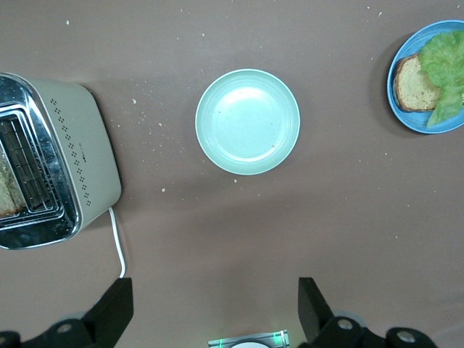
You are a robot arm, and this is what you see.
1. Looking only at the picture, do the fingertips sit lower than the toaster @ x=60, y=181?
yes
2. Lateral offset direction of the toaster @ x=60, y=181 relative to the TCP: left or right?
left
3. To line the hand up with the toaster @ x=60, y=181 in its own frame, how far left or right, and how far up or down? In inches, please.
9.4 in left, 1.4 in up
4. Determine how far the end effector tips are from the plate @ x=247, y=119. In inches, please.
about 16.7 in
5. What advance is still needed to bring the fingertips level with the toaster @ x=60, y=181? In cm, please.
about 23.7 cm
